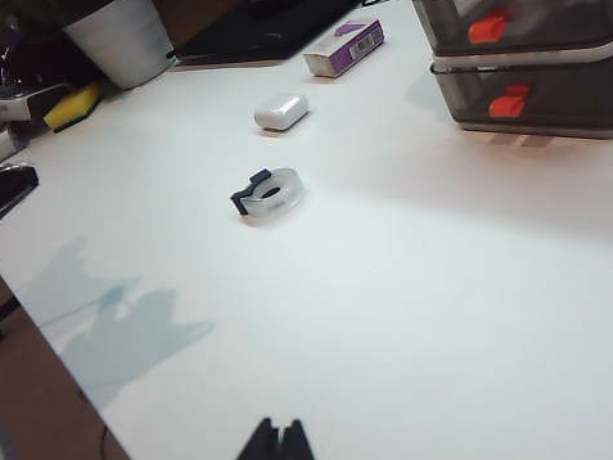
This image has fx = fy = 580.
(1) Say the depth of the surface at <521, 194>. (in cm) Return JSON.
Solution: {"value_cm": 32.9}
(2) Is the surface at <319, 75> or is the surface at <201, 229> the farther one from the camera? Return JSON.
Solution: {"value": "surface at <319, 75>"}
(3) Does the surface at <541, 398> sit beyond the 15 centimetres mark from the camera? Return JSON.
Solution: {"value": true}
